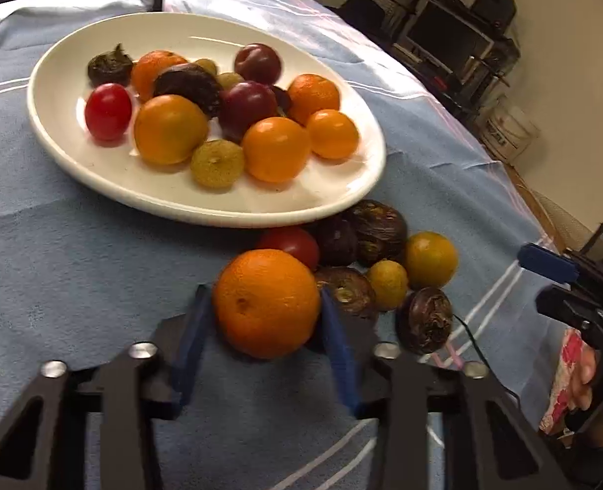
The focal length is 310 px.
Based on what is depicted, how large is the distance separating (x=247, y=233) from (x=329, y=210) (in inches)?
1.78

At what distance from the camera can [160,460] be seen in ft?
0.279

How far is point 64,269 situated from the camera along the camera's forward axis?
104mm

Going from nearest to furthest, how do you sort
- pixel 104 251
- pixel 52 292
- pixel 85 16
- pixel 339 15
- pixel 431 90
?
1. pixel 52 292
2. pixel 104 251
3. pixel 85 16
4. pixel 431 90
5. pixel 339 15

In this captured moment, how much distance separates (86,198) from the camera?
125mm

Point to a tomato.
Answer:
[289, 243]

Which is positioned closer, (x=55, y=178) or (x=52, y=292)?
(x=52, y=292)

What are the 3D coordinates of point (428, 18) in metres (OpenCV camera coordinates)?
(0.713, -1.137, 1.161)

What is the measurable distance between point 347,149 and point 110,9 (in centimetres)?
37.6

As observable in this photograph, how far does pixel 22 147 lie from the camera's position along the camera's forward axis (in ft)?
0.384

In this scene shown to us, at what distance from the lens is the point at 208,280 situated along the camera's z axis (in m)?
0.136

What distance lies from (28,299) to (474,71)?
1602mm

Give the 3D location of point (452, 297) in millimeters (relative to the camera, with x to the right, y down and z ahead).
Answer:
(113, 41, 206)

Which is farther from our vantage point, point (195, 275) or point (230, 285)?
point (195, 275)

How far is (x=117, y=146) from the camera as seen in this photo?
0.143 m

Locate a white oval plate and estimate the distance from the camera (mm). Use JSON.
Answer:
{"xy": [69, 141], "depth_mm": 118}

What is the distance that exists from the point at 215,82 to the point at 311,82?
88 mm

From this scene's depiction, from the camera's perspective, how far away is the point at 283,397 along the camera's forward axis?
122 mm

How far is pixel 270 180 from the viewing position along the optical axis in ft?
0.545
